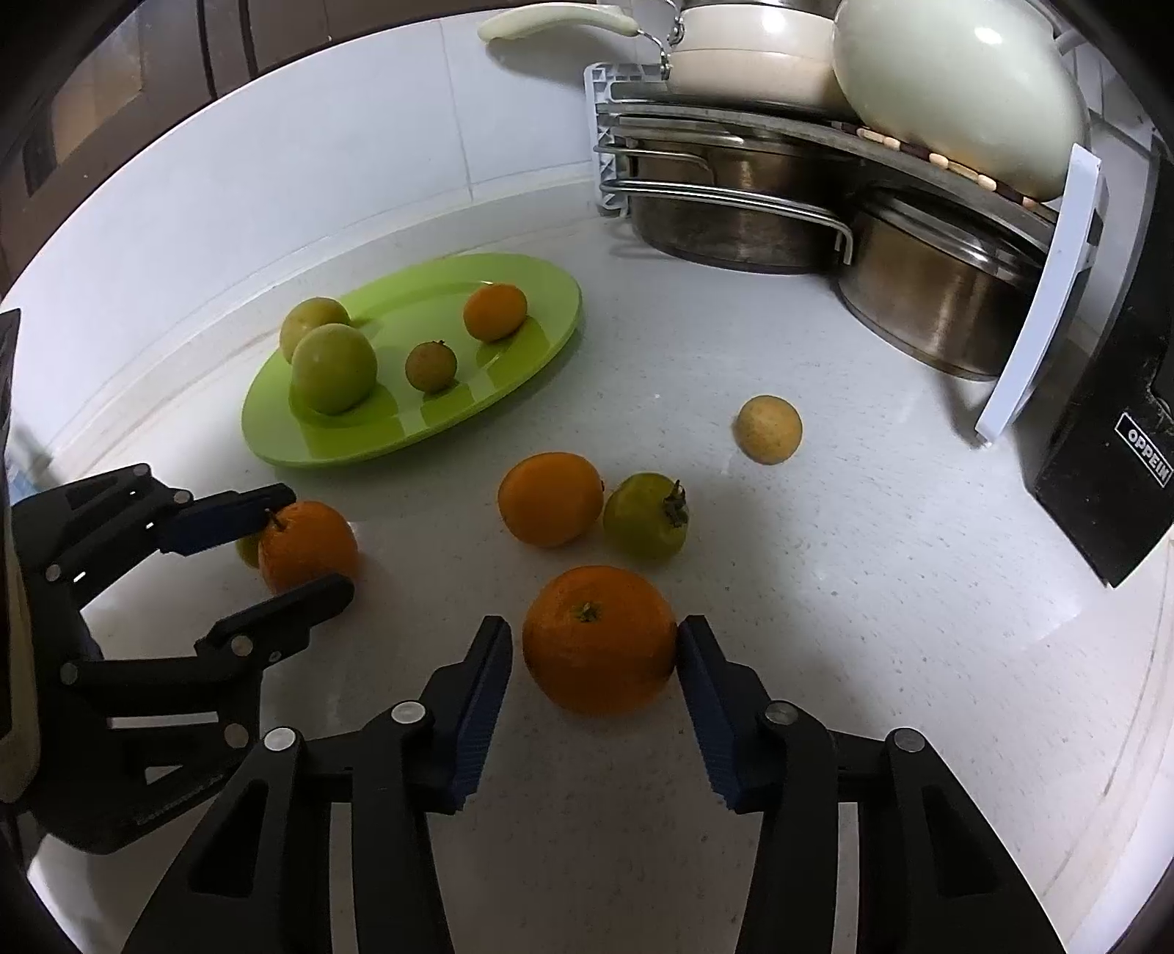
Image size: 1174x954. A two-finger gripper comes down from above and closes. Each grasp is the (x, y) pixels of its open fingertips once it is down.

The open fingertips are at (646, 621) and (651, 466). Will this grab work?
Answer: Yes

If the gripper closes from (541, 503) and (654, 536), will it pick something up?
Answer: No

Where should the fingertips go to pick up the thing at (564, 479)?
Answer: [[577, 581], [608, 468]]

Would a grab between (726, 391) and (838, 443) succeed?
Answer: No

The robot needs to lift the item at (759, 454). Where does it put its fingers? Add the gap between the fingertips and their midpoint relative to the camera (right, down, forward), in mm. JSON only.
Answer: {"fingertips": [[710, 427], [820, 461]], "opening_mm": 49, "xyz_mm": [71, -25, 178]}

